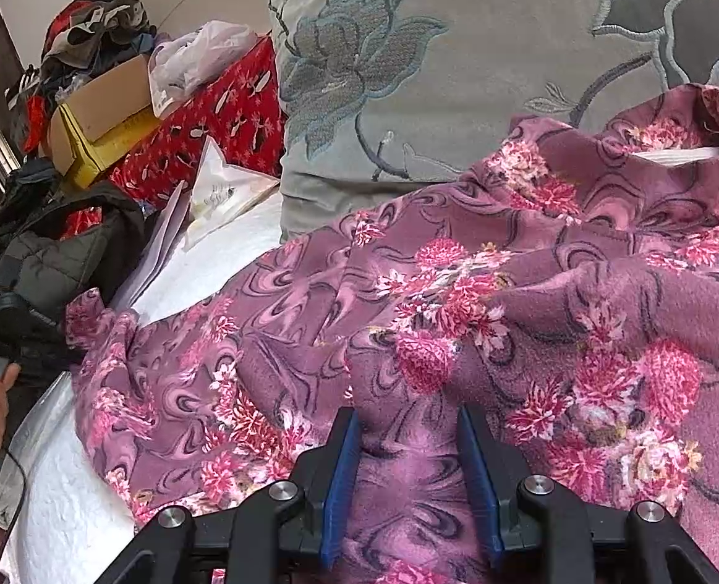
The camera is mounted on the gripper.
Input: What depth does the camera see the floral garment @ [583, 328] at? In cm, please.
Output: About 9.0 centimetres.
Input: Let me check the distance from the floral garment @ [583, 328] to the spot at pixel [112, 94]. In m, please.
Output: About 0.948 metres.
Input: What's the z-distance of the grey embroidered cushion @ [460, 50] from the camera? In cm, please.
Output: About 19.1 centimetres.
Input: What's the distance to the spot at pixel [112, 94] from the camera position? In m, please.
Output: About 0.634 metres.
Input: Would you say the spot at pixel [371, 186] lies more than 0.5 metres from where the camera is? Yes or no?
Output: No.
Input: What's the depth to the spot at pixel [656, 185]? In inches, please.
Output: About 4.5 inches.
